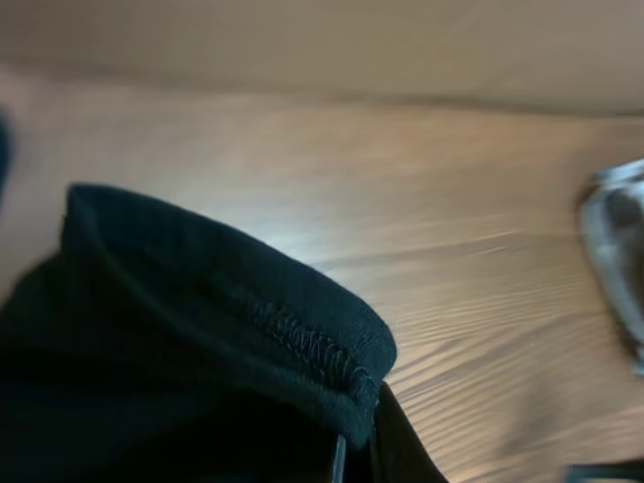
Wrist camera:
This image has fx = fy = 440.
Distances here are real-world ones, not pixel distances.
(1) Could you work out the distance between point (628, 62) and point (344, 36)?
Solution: 332 millimetres
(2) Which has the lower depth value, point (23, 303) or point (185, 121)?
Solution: point (23, 303)
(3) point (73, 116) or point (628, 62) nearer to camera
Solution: point (73, 116)
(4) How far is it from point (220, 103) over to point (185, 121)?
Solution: 35 millimetres
